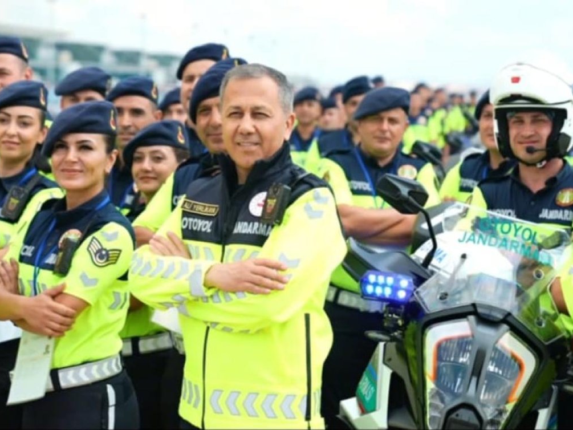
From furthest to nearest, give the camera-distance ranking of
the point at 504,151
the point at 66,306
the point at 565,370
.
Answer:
the point at 504,151 > the point at 66,306 > the point at 565,370

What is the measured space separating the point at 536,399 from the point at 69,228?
6.79ft

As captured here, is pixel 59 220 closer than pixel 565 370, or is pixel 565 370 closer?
pixel 565 370

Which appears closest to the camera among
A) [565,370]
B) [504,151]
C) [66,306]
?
[565,370]

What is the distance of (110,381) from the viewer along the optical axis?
358cm

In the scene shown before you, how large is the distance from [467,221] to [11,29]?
6744 centimetres

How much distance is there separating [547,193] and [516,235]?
112 centimetres

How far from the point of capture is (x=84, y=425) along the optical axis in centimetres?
348

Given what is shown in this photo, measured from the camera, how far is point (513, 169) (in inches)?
163

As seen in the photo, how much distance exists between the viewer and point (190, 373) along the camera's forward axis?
3.01m

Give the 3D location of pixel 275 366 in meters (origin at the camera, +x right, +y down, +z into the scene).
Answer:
(-0.04, 0.51, 2.83)

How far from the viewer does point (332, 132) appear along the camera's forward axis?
1078cm

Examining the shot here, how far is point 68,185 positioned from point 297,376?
1.44 meters

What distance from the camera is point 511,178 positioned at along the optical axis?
4.06 meters

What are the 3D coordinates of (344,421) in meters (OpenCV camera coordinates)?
(0.20, 0.71, 2.89)

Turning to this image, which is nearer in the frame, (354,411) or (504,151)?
(354,411)

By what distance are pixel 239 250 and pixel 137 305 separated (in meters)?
1.58

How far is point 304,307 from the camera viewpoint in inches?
114

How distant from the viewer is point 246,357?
2.84 meters

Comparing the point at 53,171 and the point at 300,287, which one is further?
the point at 53,171

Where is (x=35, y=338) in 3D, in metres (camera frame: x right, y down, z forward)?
(-1.06, 0.52, 3.50)

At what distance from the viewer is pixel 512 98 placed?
12.5 ft

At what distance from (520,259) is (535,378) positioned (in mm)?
472
